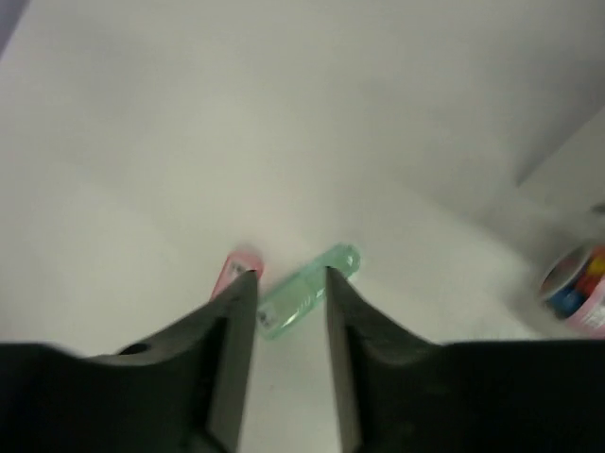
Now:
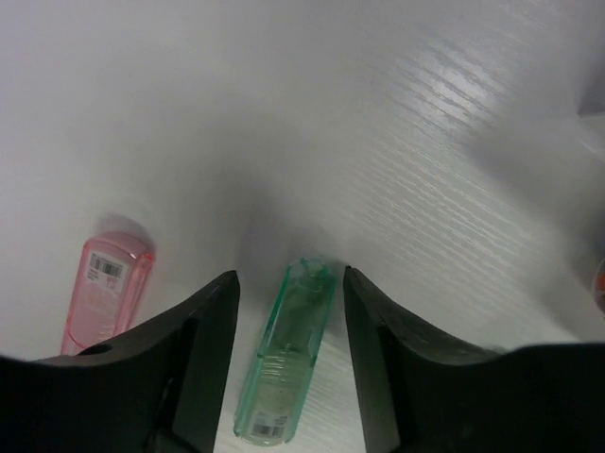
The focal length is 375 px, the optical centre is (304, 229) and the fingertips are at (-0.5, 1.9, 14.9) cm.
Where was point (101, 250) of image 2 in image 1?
[237, 258]
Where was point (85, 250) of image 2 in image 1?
[228, 258]
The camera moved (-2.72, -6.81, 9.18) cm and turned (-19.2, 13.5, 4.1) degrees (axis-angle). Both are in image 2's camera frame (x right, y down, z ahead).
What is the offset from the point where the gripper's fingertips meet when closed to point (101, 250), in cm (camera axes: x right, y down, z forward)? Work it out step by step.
In image 1: (237, 258)
Lens distortion: small
Corrected for the turn = (237, 258) rotated by (19.2, -13.5, -4.1) degrees = (133, 136)
Shift in y = 136 − 250 = -114 px
Pixels from centre = 136 − 229 = -93 px
Depth = (focal length × move down − pixels from centre × move ahead) / shift = (375 × (-6.81) − (-93) × 9.18) / (-114) = (-2553.75 − (-853.74)) / (-114) = -1700.01 / (-114) = 14.9 cm
Right of the camera = (x − centre x) × depth / focal length = (101 − 304) × 14.9 / 375 = -8.1 cm
Down from the camera = (y − centre y) × depth / focal length = (250 − 229) × 14.9 / 375 = 0.8 cm
Offset = (right, down, depth) − fingertips = (-8.1, 0.8, 14.9) − (-0.5, 1.9, 14.9) = (-7.6, -1.1, 0.0) cm
Would closing now pinch that exact spot? no
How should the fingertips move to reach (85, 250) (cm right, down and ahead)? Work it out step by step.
In image 1: (228, 258)
Lens distortion: small
Corrected for the turn = (228, 258) rotated by (19.2, -13.5, -4.1) degrees = (123, 136)
Shift in y = 136 − 250 = -114 px
Pixels from centre = 136 − 229 = -93 px
Depth = (focal length × move down − pixels from centre × move ahead) / shift = (375 × (-6.81) − (-93) × 9.18) / (-114) = (-2553.75 − (-853.74)) / (-114) = -1700.01 / (-114) = 14.9 cm
Right of the camera = (x − centre x) × depth / focal length = (85 − 304) × 14.9 / 375 = -8.7 cm
Down from the camera = (y − centre y) × depth / focal length = (250 − 229) × 14.9 / 375 = 0.8 cm
Offset = (right, down, depth) − fingertips = (-8.7, 0.8, 14.9) − (-0.5, 1.9, 14.9) = (-8.2, -1.1, 0.0) cm
Would closing now pinch that exact spot? no
